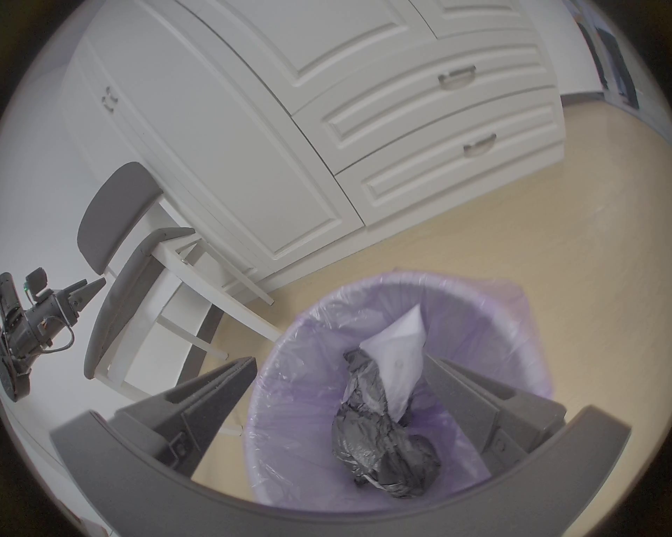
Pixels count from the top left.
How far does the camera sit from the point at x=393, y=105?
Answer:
The depth is 31.1cm.
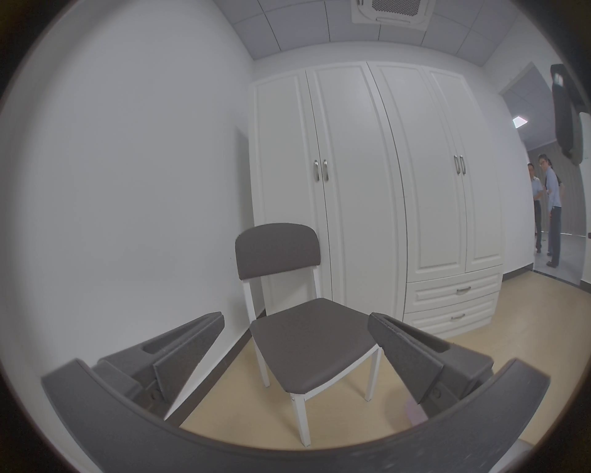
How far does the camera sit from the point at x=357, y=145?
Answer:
The depth is 70.2cm.
